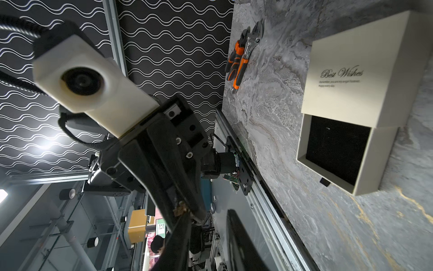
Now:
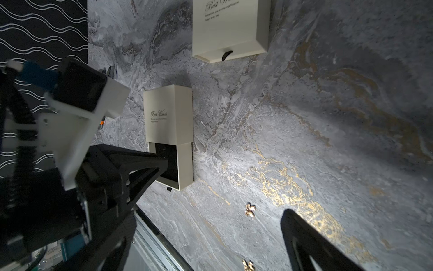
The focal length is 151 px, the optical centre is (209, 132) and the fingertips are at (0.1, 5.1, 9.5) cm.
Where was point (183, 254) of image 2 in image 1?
[319, 263]
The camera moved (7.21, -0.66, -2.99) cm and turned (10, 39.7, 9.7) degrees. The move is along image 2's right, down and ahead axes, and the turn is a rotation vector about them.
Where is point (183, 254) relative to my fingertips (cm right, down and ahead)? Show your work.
Same point in image 1: (319, 263)
Lens distortion: small
Corrected for the turn = (319, 263) rotated by (-10, -39.7, -9.7) degrees = (225, 263)
Disparity in x = 225 - 183 = 42 px
Pixels from centre = 225 - 209 = 16 px
Depth = (focal length · move right - pixels from centre · move ahead) / disparity = (151 · 7.21 - 16 · (-2.99)) / 42 = (1088.71 - (-47.84)) / 42 = 1136.55 / 42 = 27.1 cm
Right of the camera ≈ -4.7 cm
Down from the camera ≈ 20.4 cm
From the fingertips = (right, down, depth) - fingertips = (-4.7, 20.4, 27.1) - (0.1, 5.1, 9.5) = (-4.8, 15.3, 17.6) cm
Between the fingers? no
